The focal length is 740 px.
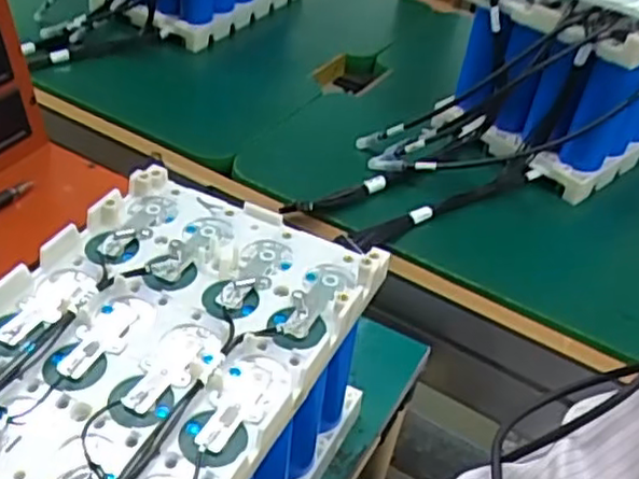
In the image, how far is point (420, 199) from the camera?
2.406ft

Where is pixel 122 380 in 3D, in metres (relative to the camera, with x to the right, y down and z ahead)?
(-0.100, 0.072, 0.369)

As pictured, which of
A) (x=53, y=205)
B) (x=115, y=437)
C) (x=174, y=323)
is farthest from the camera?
(x=53, y=205)

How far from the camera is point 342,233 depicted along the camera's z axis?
65.4cm

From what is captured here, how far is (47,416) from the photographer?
351mm

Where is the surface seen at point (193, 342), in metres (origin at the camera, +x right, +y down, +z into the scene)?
(-0.068, 0.056, 0.394)

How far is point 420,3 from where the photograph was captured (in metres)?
1.128

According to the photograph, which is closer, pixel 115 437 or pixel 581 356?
pixel 115 437

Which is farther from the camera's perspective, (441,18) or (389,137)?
(441,18)

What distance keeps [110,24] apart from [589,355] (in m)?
0.623

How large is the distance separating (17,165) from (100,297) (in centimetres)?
25.4

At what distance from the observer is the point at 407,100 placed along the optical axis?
92.1cm

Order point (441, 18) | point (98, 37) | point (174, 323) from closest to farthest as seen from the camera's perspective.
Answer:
point (174, 323) → point (98, 37) → point (441, 18)

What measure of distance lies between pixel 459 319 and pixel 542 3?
0.312 meters

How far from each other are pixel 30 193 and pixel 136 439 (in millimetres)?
305

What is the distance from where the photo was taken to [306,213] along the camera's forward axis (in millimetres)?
668

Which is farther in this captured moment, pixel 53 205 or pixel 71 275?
pixel 53 205

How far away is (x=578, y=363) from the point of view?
1.922 feet

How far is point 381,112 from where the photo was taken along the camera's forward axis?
91.4 cm

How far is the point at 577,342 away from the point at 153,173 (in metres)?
0.350

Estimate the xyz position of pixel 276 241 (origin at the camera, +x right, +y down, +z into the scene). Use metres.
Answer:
(-0.028, 0.002, 0.466)

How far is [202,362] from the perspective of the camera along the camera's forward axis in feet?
1.253

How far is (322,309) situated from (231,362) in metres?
0.065
